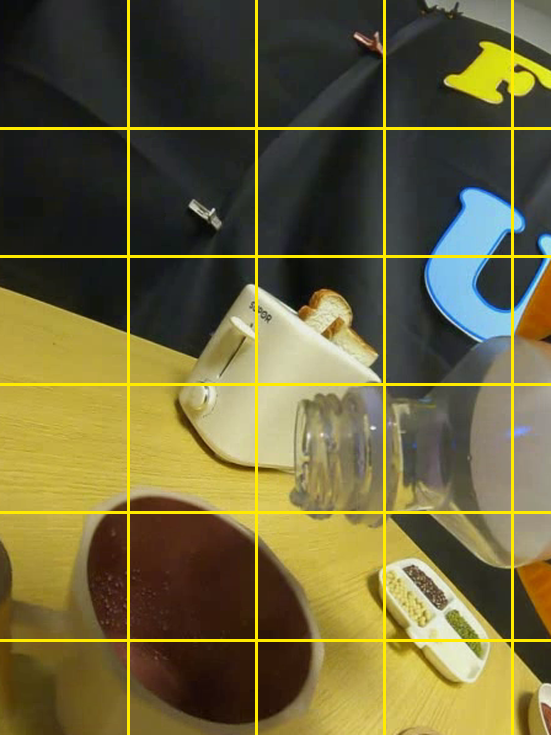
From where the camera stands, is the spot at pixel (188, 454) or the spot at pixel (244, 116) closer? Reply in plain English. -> Closer: the spot at pixel (188, 454)
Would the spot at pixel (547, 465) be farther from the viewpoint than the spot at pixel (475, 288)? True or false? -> false
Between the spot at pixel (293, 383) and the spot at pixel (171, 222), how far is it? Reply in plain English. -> They're about 71.6 cm apart.
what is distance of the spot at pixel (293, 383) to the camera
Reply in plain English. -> Roughly 37.7 cm.
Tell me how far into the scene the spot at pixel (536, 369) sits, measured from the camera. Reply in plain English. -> The camera is 7.4 cm from the spot at pixel (536, 369).
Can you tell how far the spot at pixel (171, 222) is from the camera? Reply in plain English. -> It's about 90.4 cm away.
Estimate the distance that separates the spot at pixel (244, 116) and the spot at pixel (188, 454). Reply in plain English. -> Just about 85.4 cm.
